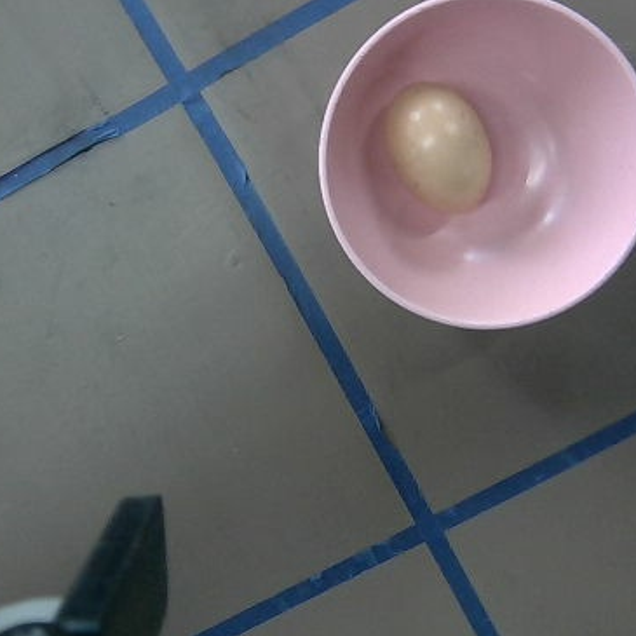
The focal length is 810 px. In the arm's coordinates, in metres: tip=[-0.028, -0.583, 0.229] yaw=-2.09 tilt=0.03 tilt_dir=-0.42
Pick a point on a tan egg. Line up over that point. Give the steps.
Tan egg: pixel (436, 135)
Spot straight below the gripper: (371, 311)
Offset right in the image ≈ 0.027 m
Offset up in the image ≈ 0.081 m
Image right, in the arm's axes = (cos(yaw), sin(yaw)) = (cos(-2.09), sin(-2.09)) = (-0.496, -0.868)
Image up, in the arm's axes = (-sin(yaw), cos(yaw)) = (0.868, -0.496)
Move = offset right · image right + offset up · image up = 0.027 · (-0.496, -0.868) + 0.081 · (0.868, -0.496) = (0.057, -0.064) m
Target = tip + move = (-0.028, -0.583) + (0.057, -0.064) = (0.029, -0.647) m
Length of the move = √(0.057² + (-0.064)²) = 0.086 m
Lined up before moving (within 0.02 m)? 0.086 ≥ 0.02, so no
